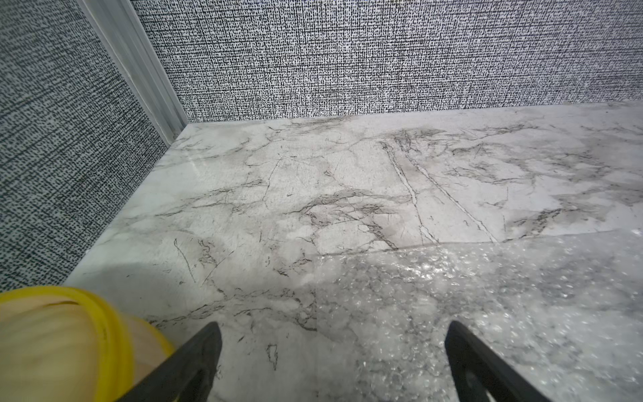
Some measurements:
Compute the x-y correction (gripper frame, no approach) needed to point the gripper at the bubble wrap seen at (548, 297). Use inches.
Move the gripper 6.9 in to the right and 2.2 in down.
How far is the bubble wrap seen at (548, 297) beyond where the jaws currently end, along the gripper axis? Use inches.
The bubble wrap seen at (548, 297): 2.6 in.
